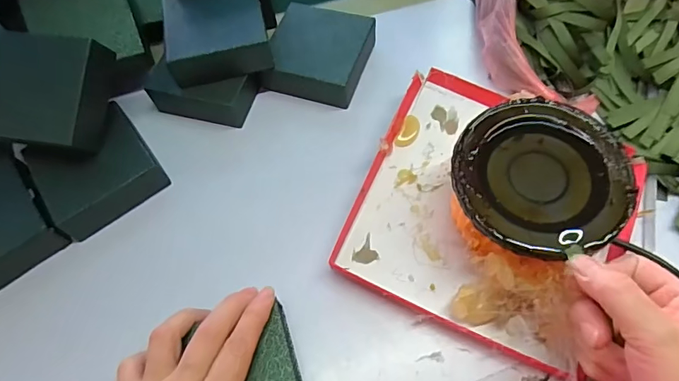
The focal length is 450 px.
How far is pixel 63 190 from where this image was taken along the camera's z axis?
37.1 cm

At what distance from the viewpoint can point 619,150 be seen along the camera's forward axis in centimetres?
30.6

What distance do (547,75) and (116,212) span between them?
0.409 m

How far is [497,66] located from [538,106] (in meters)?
0.120

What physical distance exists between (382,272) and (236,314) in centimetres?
11.7

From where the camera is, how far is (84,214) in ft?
1.226

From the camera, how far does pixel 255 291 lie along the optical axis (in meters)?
0.329

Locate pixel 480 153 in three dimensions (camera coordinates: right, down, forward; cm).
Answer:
(9.9, -2.6, 31.6)

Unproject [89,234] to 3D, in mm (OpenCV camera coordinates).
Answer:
(-216, 38, 389)

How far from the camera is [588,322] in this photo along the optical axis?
26.7 cm

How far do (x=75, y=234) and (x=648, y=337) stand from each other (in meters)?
0.409

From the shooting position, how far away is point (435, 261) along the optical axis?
0.361m

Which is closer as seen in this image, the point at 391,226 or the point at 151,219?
the point at 391,226

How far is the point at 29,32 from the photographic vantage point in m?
0.399

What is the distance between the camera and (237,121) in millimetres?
428

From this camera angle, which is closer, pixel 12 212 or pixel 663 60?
pixel 12 212

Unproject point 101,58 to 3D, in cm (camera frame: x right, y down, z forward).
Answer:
(-20.2, -11.2, 37.8)

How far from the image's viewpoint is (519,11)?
0.436 meters

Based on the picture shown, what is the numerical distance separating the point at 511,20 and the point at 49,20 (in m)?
0.422

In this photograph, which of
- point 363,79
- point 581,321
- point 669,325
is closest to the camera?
point 669,325

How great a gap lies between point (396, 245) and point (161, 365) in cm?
18.9

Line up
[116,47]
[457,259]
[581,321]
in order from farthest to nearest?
1. [116,47]
2. [457,259]
3. [581,321]
